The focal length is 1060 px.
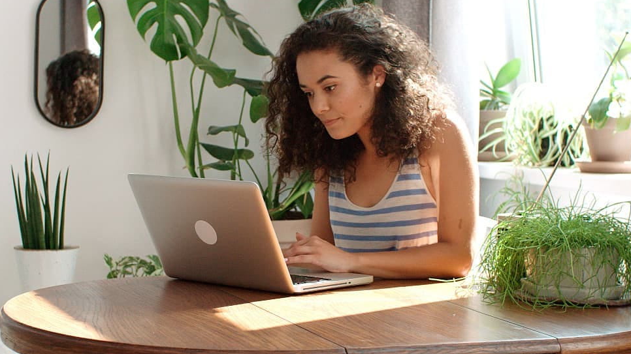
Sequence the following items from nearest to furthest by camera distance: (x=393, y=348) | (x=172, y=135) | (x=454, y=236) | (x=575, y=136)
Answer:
(x=393, y=348) → (x=454, y=236) → (x=575, y=136) → (x=172, y=135)

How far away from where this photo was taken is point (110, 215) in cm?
339

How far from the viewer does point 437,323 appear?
161 centimetres

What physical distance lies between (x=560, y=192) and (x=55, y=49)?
1.58m

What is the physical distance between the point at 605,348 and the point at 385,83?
952 millimetres

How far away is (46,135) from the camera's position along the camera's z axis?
331 cm

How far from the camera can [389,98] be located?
7.59ft

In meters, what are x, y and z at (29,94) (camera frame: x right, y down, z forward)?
(-0.89, -0.26, 3.29)

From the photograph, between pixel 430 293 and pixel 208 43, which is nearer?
pixel 430 293

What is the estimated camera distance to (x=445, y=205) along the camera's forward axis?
2165 mm

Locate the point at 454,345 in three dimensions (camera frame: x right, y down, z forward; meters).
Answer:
(0.19, 0.23, 1.46)

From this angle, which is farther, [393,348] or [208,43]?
[208,43]

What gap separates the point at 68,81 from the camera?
130 inches

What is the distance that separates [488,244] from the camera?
190cm

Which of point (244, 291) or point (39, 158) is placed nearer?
point (244, 291)

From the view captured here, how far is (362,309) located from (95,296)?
51 cm

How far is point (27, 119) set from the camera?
10.8ft

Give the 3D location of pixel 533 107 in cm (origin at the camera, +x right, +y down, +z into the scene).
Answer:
(61, -19, 301)

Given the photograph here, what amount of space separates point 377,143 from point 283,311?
0.69 m

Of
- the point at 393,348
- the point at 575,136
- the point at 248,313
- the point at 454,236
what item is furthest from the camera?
the point at 575,136

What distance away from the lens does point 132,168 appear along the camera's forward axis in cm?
341

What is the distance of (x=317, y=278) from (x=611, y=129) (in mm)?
1159

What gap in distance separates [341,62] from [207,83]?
1.26m
